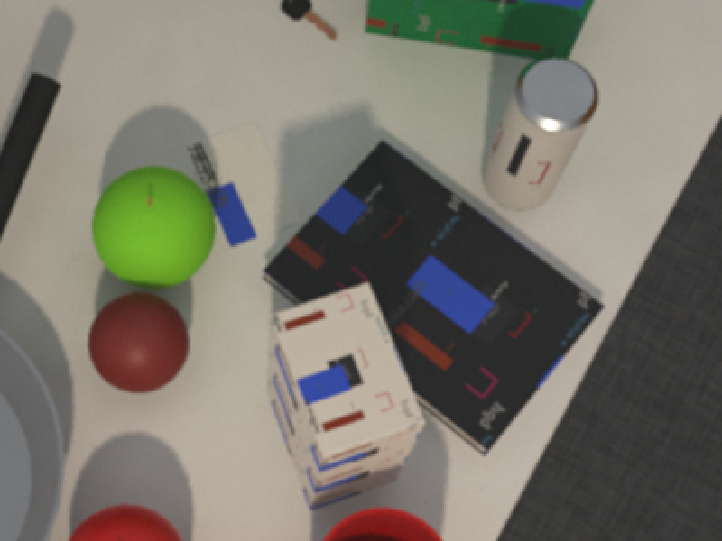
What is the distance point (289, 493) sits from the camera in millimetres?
858

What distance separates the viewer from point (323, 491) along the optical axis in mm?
804

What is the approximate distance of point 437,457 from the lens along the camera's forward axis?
0.88 m

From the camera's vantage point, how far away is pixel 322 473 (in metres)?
0.75

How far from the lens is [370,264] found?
0.90m

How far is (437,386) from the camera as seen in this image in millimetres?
877

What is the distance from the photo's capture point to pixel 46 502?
2.663ft

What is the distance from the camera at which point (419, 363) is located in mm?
882
